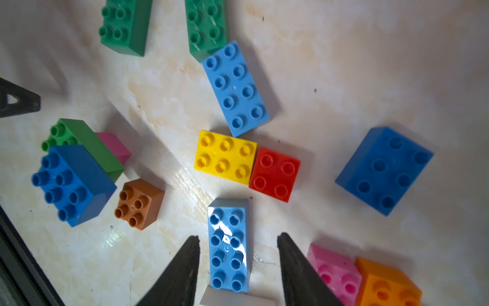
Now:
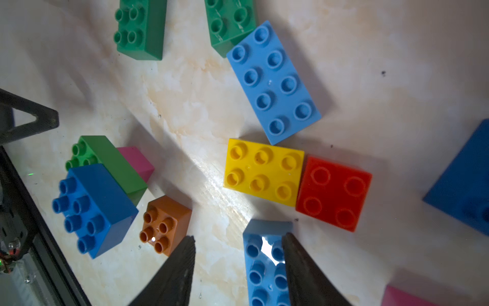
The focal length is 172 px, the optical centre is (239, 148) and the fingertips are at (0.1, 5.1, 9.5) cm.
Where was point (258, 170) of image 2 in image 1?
[221, 155]
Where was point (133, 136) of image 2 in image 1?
[110, 123]
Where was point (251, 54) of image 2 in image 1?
[221, 64]
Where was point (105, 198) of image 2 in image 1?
[87, 174]
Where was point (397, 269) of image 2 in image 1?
[317, 231]
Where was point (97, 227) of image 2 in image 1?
[80, 198]
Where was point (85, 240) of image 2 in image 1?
[66, 209]
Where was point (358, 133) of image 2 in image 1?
[296, 132]
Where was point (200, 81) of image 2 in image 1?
[178, 80]
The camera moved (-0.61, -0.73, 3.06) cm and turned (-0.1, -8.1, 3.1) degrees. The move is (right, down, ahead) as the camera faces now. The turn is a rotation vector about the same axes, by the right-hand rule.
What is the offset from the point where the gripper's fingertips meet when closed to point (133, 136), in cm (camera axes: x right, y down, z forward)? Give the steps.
Match in image 1: (110, 123)
Lens distortion: small
Without the rotation = (110, 123) rotated by (0.1, 8.1, -3.1) degrees = (144, 131)
Parallax in x = 144 − 133 = 11 px
Pixels from centre = 144 − 239 = -95 px
Depth = (focal length × move right − pixels from centre × move ahead) / parallax = (172 × (-0.61) − (-95) × 3.06) / 11 = (-104.92 − (-290.7)) / 11 = 185.78 / 11 = 16.9 cm
Right of the camera = (x − centre x) × depth / focal length = (133 − 239) × 16.9 / 172 = -10.4 cm
Down from the camera = (y − centre y) × depth / focal length = (136 − 148) × 16.9 / 172 = -1.2 cm
Offset = (right, down, depth) − fingertips = (-10.4, -1.2, 16.9) − (0.1, 5.1, 9.5) = (-10.5, -6.3, 7.4) cm
Is that point where the fingertips would close? no
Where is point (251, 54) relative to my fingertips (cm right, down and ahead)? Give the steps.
Match in image 1: (221, 64)
Lens distortion: small
Without the rotation = (221, 64) rotated by (0.1, 8.1, -3.1) degrees = (241, 65)
Parallax in y = 65 − 54 = 11 px
Pixels from centre = 65 − 148 = -83 px
Depth = (focal length × move down − pixels from centre × move ahead) / parallax = (172 × (-0.73) − (-83) × 3.06) / 11 = (-125.56 − (-253.98)) / 11 = 128.42 / 11 = 11.7 cm
Right of the camera ≈ 0.9 cm
Down from the camera ≈ -6.1 cm
Offset = (right, down, depth) − fingertips = (0.9, -6.1, 11.7) − (0.1, 5.1, 9.5) = (0.8, -11.2, 2.2) cm
Is that point where the fingertips would close? no
